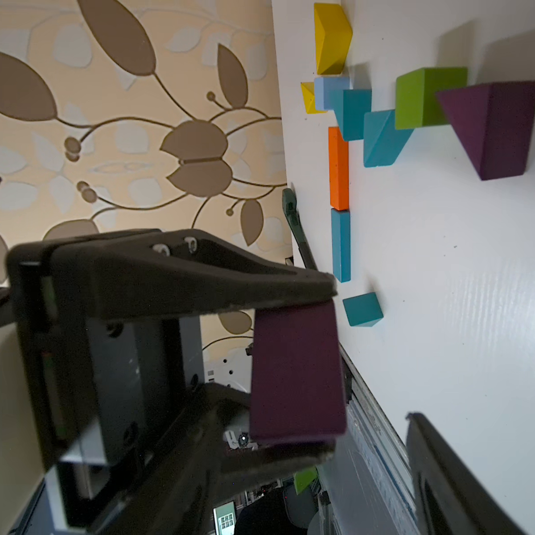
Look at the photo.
Operator: Along the approach direction, how far is the green cube near <419, 112> past the fingertips in cm?
Robot: ~12.9 centimeters
Operator: State whether the green cube near <419, 112> appears left or right of the gripper.
Robot: right
Operator: How far should you strafe to line up with the orange bar in cm?
Robot: 3.2 centimeters to the right
